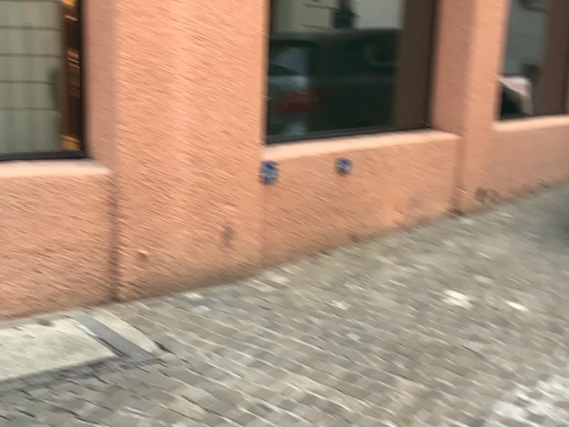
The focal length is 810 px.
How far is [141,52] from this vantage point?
3723mm

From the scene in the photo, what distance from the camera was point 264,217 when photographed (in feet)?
14.5

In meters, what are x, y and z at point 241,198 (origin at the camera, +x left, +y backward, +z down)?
(0.23, -4.24, -0.08)

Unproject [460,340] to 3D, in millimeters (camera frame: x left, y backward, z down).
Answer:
(-820, -3846, 596)

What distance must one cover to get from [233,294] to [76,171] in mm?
1014

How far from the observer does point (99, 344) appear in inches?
131

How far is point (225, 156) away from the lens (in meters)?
4.11

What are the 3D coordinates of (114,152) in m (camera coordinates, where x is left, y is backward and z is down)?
(0.81, -3.85, -0.29)

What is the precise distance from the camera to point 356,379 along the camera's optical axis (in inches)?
130

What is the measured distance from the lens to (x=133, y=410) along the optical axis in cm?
280

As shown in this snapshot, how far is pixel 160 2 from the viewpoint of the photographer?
3.71 metres

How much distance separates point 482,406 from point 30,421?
1.70 m

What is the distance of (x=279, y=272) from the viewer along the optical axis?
15.0 feet

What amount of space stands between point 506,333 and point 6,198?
95.4 inches

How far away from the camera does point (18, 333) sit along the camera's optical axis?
11.2 ft
